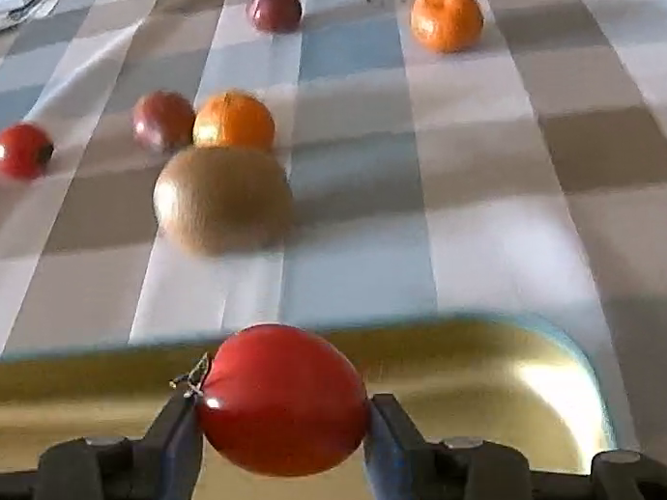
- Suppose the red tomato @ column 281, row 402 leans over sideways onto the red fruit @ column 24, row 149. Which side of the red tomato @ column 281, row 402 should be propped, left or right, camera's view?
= left
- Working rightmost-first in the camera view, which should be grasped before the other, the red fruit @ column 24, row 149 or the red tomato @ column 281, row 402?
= the red tomato
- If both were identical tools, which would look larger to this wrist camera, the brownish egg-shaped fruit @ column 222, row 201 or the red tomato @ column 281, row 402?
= the red tomato
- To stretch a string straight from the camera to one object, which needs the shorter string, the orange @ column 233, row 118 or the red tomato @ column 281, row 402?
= the red tomato
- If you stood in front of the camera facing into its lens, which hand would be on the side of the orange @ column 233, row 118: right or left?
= right
